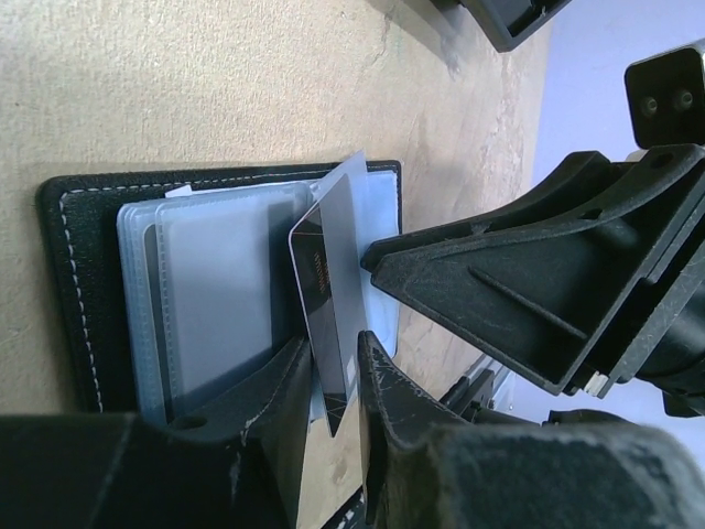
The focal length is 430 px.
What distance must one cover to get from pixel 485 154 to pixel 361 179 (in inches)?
8.37

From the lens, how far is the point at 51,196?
0.259 feet

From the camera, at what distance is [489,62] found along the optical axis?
325 mm

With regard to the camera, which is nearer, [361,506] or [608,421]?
[361,506]

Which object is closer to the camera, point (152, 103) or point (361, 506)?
point (152, 103)

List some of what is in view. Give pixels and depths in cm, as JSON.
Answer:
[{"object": "dark card", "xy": [314, 276], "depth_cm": 13.8}, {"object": "card holder", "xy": [83, 287], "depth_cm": 8.6}]

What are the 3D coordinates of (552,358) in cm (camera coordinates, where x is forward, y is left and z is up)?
(16.1, -7.4, -3.4)

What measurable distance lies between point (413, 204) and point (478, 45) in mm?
144

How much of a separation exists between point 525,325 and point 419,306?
4.3cm

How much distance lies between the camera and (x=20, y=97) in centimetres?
7.7

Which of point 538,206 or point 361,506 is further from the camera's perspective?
point 361,506

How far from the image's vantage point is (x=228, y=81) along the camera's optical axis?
0.117m

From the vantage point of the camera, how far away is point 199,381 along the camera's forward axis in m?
0.110

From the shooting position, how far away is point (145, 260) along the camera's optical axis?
0.301ft

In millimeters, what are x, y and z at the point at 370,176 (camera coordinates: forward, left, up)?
(181, -5, 38)

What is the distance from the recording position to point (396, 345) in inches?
8.97

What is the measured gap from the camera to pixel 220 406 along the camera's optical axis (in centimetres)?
8.3

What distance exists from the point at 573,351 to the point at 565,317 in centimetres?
1.2
